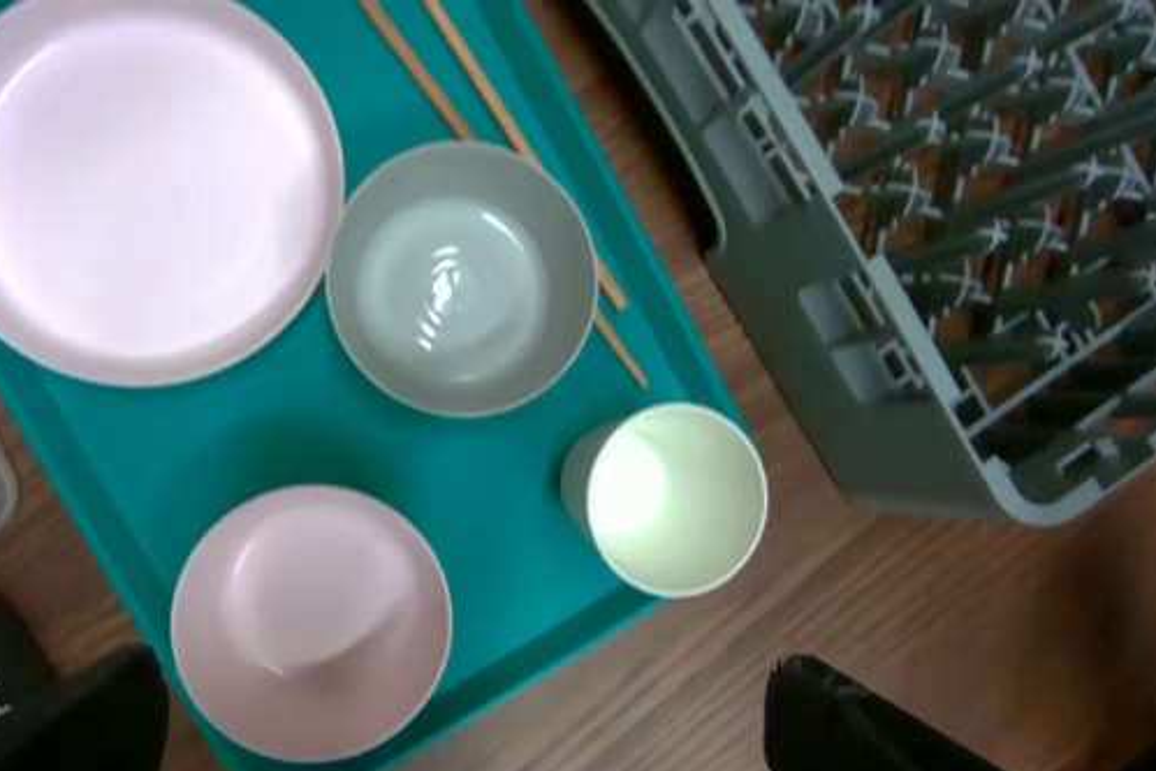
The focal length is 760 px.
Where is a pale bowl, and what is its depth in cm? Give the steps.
Position in the image: (462, 276)
Edges: (337, 238), (592, 323)
Span in pixels = √((592 - 337)² + (323 - 238)²) = 269 px
Real span ≈ 12.1 cm
Distance = focal length · real span / span in pixels = 760 · 12.1 / 269 = 34.2 cm
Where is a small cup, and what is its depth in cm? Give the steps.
Position in the image: (668, 501)
Edges: (599, 550), (750, 442)
Span in pixels = √((750 - 599)² + (550 - 442)²) = 186 px
Real span ≈ 8.3 cm
Distance = focal length · real span / span in pixels = 760 · 8.3 / 186 = 33.9 cm
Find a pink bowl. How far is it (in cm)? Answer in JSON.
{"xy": [313, 623], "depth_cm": 36.2}
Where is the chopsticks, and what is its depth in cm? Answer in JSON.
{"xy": [503, 116], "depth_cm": 37.2}
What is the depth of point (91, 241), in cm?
35.4
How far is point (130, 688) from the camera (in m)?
0.085
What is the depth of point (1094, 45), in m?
0.391
